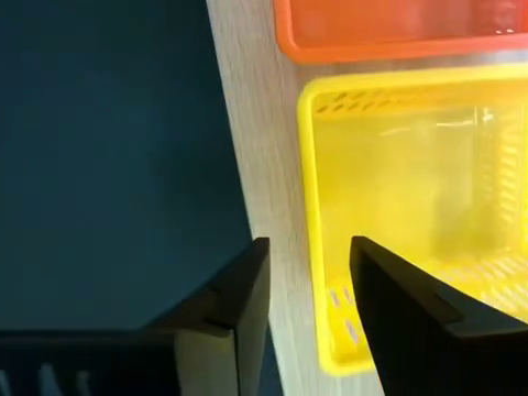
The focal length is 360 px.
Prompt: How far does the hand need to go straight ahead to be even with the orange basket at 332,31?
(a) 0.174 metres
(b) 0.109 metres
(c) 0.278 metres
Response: b

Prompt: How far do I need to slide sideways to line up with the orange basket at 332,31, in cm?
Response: right by 1.3 centimetres

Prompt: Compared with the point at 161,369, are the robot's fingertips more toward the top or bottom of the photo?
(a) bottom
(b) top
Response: b

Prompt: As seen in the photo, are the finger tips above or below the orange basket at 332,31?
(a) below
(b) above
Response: a

